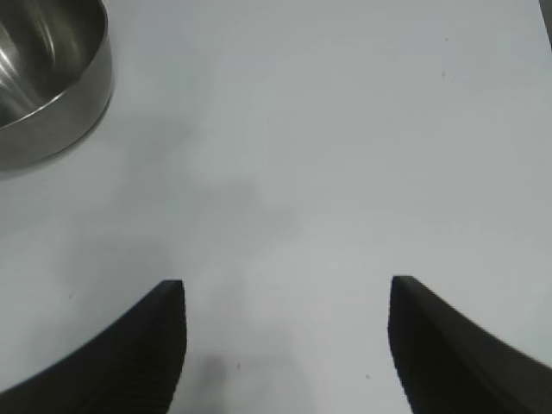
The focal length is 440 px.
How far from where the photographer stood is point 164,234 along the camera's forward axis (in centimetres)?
31.7

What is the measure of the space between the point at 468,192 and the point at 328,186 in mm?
108

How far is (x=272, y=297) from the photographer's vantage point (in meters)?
0.295

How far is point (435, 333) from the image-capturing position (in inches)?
3.59

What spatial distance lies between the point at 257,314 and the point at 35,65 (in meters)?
0.294

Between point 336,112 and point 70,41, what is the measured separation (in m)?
0.238

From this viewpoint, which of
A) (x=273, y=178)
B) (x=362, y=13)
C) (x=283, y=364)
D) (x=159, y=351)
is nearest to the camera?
(x=159, y=351)

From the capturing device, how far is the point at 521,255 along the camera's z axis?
1.039 feet

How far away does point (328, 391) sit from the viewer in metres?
0.268

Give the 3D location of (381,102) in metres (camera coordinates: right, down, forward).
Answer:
(0.090, -0.084, 0.389)

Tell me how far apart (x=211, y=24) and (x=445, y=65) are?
226 mm

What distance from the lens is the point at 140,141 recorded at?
359 millimetres

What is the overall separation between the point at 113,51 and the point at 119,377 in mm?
399

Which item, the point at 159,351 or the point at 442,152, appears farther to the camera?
the point at 442,152

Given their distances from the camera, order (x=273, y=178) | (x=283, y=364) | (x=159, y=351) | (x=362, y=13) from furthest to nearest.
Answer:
(x=362, y=13)
(x=273, y=178)
(x=283, y=364)
(x=159, y=351)

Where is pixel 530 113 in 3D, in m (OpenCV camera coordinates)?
(0.217, -0.073, 0.387)

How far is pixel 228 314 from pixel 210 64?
0.232m

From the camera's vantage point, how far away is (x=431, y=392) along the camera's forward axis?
9.4cm

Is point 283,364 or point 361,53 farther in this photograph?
point 361,53

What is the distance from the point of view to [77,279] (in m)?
0.298

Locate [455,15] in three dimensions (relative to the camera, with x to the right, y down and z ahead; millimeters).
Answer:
(179, -184, 453)

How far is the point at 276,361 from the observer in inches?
10.83
